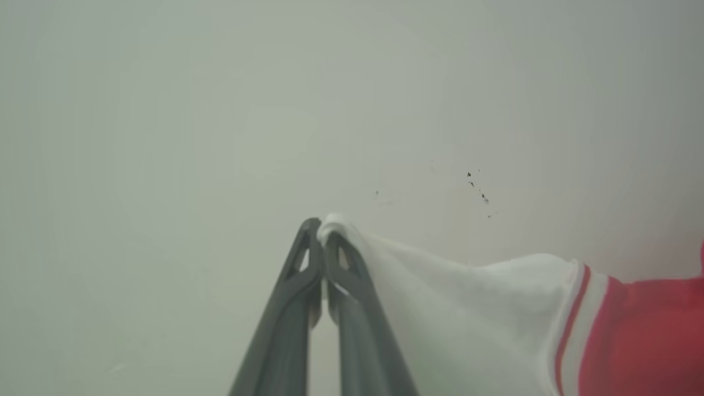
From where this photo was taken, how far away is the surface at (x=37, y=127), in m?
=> Approximately 0.315m.
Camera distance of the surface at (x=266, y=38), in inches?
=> Approximately 13.6in.
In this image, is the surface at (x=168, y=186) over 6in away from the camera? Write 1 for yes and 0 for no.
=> 1
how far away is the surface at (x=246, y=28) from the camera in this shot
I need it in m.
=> Approximately 0.344m.
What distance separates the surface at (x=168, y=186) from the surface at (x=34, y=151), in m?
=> Approximately 0.142m.
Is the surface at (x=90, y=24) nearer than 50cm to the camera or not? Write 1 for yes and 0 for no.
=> 1
